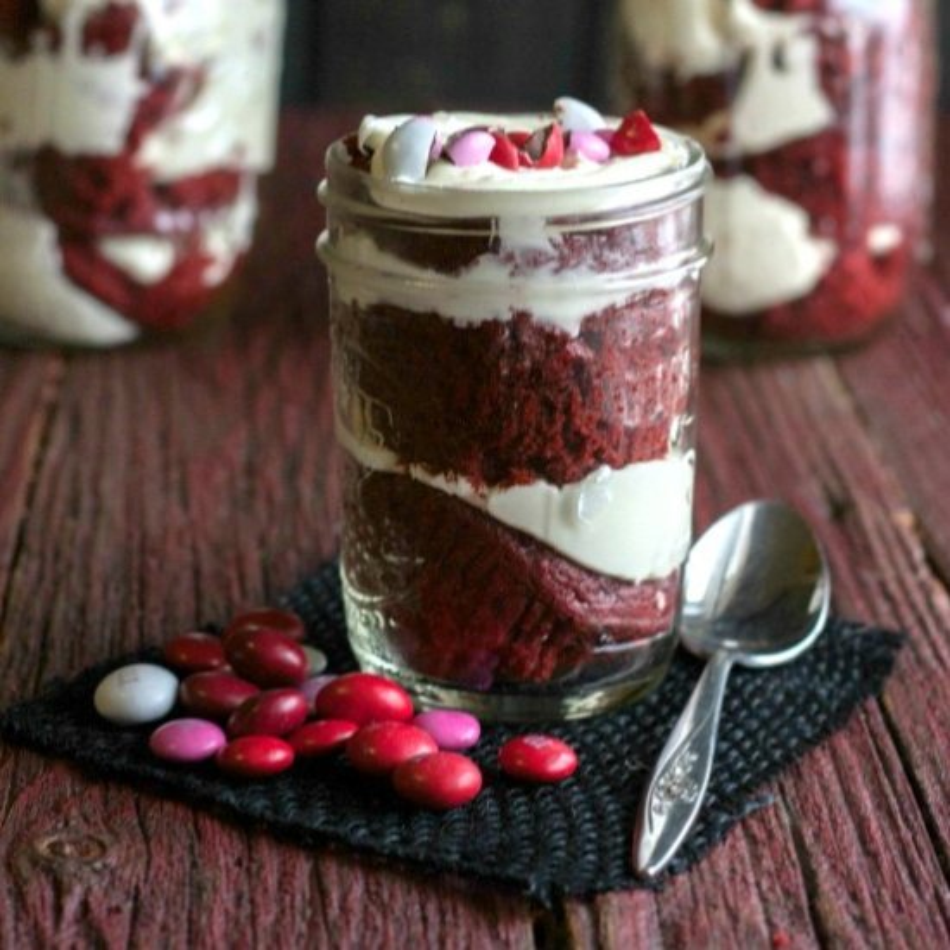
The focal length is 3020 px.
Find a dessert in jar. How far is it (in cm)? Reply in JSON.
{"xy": [517, 399], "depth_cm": 52.7}
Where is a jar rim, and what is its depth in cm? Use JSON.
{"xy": [512, 199], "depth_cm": 51.3}
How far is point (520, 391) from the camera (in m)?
0.527
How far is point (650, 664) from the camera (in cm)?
56.3
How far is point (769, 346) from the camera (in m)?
0.769
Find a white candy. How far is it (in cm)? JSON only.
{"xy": [135, 695], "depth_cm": 54.9}
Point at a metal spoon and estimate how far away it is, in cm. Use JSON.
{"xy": [731, 626], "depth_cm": 58.8}
